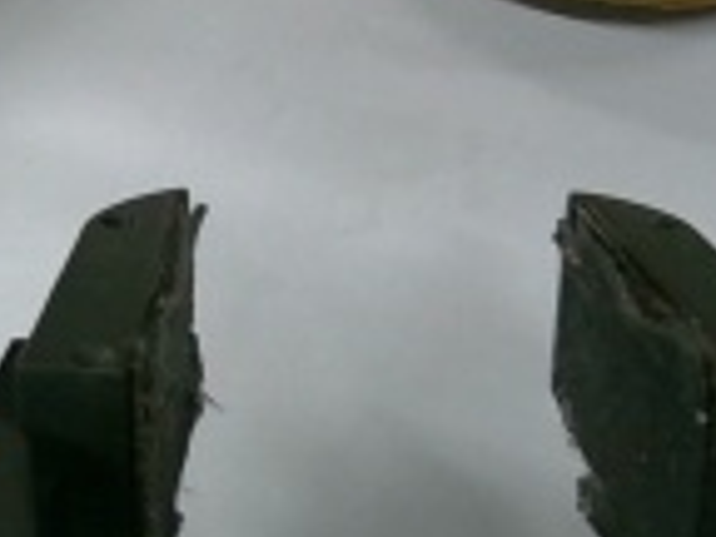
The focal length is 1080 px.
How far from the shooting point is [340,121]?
0.490ft

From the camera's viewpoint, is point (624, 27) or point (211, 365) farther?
point (624, 27)

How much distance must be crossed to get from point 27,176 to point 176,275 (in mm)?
68

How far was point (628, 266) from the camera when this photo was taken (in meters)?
0.084

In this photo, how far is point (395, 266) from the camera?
0.138 metres

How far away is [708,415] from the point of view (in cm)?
7.1

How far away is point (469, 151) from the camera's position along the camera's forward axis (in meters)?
0.147

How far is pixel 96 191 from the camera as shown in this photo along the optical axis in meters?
0.143

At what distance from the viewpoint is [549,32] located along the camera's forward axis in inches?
6.21

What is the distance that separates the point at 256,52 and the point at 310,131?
0.017 meters

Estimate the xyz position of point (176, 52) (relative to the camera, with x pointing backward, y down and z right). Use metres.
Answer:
(-0.156, -0.032, -0.027)

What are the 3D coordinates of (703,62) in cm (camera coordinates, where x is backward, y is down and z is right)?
(-15.5, -2.9, 4.9)

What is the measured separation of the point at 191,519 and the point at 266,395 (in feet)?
0.056

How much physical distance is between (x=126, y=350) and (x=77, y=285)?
1.1 cm

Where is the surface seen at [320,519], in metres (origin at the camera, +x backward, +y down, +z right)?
(-0.122, 0.028, -0.004)

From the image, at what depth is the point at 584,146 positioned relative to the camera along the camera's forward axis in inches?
5.83

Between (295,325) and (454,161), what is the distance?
0.032 metres

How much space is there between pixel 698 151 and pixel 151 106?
0.075 metres

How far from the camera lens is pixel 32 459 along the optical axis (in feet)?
0.228

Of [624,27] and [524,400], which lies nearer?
[524,400]
